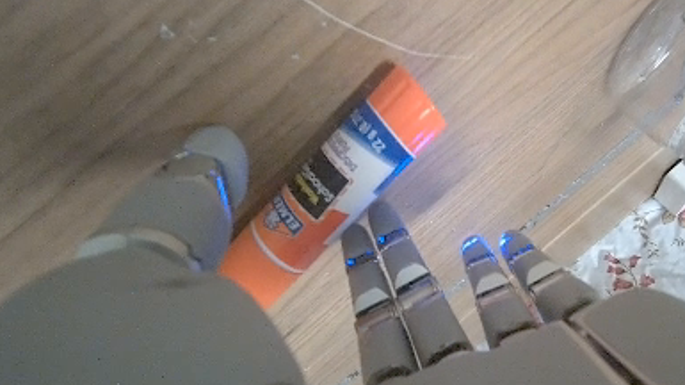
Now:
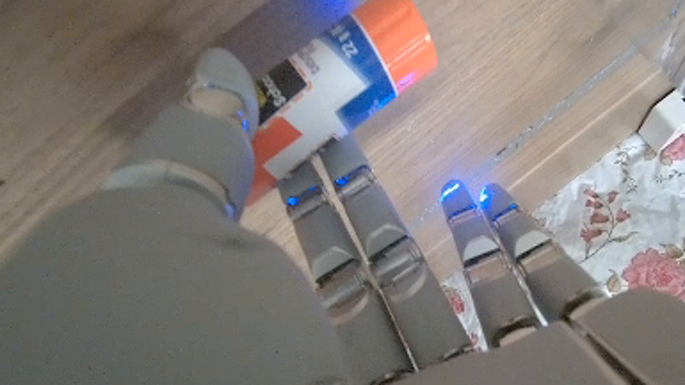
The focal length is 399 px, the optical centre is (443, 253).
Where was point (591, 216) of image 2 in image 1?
[614, 282]
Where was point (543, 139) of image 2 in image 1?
[560, 215]
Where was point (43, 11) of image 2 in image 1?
[114, 169]
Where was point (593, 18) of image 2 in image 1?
[602, 108]
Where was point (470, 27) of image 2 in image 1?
[487, 130]
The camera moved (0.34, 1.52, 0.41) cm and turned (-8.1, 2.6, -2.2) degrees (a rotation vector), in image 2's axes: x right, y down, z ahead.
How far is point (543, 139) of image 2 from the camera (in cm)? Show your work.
Same point in image 1: (560, 215)
Lens distortion: small, but non-square pixels can throw off triangulation
Depth ≈ 39.3 cm
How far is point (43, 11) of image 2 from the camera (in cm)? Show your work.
Same point in image 1: (114, 169)
Lens distortion: small, but non-square pixels can throw off triangulation
Depth ≈ 10.2 cm
